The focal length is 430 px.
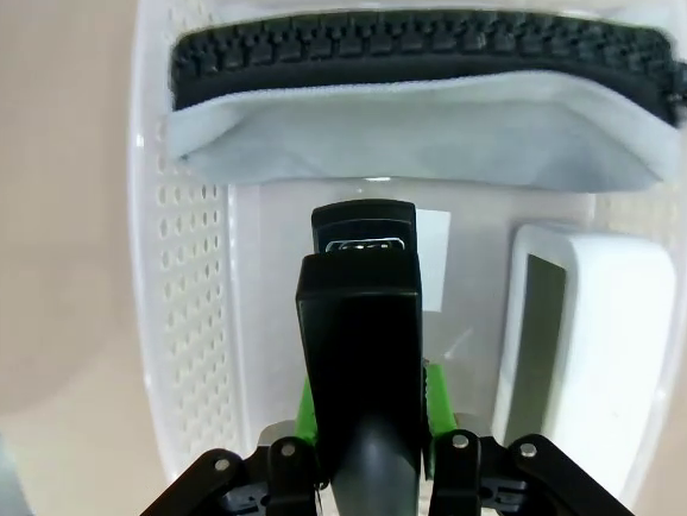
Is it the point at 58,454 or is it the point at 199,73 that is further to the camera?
the point at 58,454

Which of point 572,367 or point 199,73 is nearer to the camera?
point 199,73

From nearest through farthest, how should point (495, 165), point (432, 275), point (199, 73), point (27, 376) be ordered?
1. point (199, 73)
2. point (495, 165)
3. point (432, 275)
4. point (27, 376)

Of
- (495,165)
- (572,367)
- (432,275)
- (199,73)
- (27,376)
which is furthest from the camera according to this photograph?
(27,376)

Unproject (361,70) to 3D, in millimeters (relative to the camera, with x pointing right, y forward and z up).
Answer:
(5, 105, 49)

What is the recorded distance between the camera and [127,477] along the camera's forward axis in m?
0.250

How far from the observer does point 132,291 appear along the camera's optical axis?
0.740 feet

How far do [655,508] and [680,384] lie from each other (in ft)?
0.375

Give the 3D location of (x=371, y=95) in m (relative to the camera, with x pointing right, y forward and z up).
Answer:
(0.008, 0.115, 0.045)

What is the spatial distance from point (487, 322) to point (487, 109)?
120mm

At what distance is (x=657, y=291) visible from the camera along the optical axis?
133 mm

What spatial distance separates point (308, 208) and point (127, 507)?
0.258 meters

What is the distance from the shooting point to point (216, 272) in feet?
0.661

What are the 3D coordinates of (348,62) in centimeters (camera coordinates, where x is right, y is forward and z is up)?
(0.1, 10.4, 5.1)

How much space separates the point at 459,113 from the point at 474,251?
90 millimetres

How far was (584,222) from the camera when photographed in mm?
199

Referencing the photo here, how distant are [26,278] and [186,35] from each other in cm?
21.5

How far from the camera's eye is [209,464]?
9.7cm

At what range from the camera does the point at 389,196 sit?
204mm

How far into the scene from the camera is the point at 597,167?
141 millimetres

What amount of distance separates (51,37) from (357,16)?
0.740ft

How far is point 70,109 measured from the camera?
0.689 ft

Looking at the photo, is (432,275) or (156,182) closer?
(156,182)
